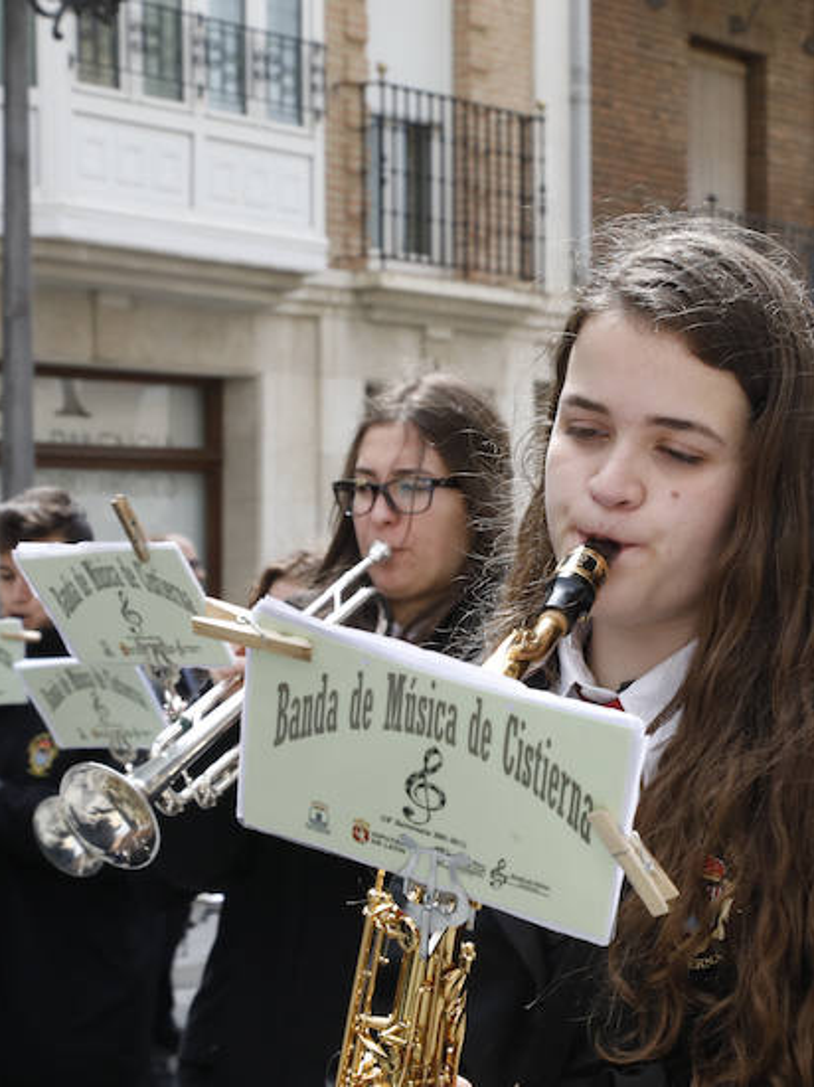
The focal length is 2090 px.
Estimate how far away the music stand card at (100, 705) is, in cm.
453.1
